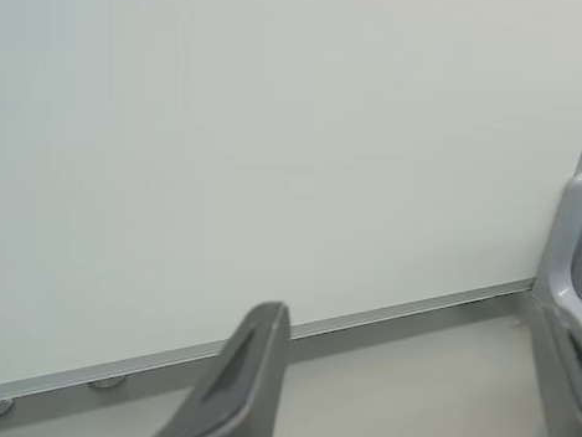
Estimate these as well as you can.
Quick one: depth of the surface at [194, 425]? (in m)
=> 0.076 meters
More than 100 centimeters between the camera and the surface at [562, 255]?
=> no
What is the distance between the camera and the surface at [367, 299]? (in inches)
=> 27.2 inches
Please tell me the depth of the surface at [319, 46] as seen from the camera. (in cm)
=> 52.6 centimeters
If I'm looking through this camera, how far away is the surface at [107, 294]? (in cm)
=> 57.5 centimeters
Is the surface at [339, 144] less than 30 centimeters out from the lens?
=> no
